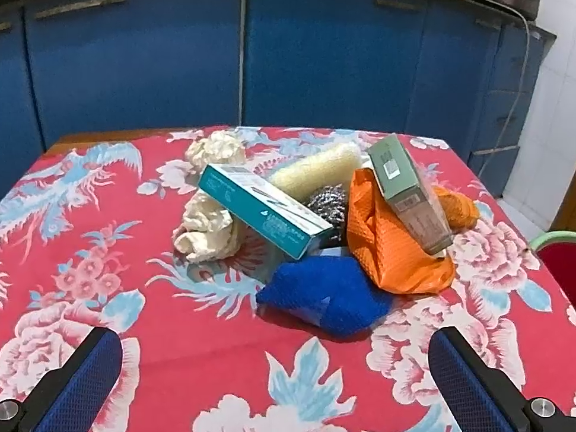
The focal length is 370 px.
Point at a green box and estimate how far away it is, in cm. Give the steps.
Location: (411, 195)
Edges: (391, 208), (425, 186)
Apparent size = √((425 - 391)² + (208 - 186)²) = 40 px
Physical size ≈ 2.7 cm
Distance from the camera = focal length · physical size / apparent size = 370 · 2.7 / 40 = 25.0 cm
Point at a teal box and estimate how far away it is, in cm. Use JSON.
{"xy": [266, 210], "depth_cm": 23.4}
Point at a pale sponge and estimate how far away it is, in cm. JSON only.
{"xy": [317, 171], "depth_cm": 29.7}
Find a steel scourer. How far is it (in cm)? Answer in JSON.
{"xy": [328, 204], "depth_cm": 28.1}
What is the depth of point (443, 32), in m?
0.791
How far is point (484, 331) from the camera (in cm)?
22.7
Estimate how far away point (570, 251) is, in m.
0.364
